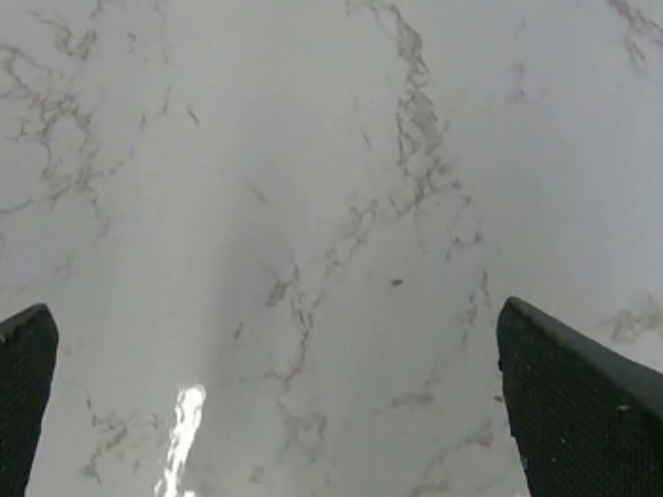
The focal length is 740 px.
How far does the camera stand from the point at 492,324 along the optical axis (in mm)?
296

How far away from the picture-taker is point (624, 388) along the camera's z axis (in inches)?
4.08

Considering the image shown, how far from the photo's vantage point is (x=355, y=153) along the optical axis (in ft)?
1.011

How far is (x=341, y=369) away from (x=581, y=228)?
0.369 ft

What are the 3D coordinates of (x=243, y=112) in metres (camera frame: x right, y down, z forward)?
(-0.037, -0.058, 0.311)

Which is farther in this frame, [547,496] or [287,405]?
[287,405]

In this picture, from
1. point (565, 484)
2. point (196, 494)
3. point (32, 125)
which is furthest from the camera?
point (32, 125)

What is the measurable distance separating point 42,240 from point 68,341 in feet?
0.144

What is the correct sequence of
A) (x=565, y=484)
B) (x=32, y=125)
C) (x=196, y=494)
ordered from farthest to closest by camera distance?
(x=32, y=125) > (x=196, y=494) > (x=565, y=484)

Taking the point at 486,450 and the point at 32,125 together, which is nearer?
the point at 486,450

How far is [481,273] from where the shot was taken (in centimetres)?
30.0

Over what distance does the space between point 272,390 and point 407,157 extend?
110mm

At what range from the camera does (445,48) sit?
0.319 m

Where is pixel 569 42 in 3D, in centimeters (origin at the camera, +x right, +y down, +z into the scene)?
(10.2, -8.9, 32.2)

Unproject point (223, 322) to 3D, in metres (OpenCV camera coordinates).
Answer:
(-0.043, 0.029, 0.292)

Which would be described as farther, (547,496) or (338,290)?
(338,290)

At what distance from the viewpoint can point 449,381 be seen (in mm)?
291

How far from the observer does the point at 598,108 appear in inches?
12.44

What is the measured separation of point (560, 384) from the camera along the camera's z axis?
0.121 metres

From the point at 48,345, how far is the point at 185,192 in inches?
6.48

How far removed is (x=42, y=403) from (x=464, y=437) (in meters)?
0.186

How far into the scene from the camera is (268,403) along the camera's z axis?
0.287 m

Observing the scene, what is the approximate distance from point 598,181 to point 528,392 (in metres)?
0.197
